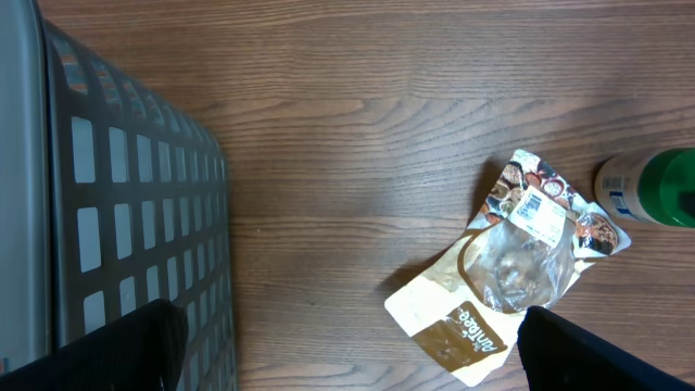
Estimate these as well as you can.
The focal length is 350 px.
To move the bottle near 645,179 toward the frame edge it is already nearest, should the wrist yaw left or right? left
Is the bottle near 645,179 neither right of the centre nor in the exact middle of the photo? no
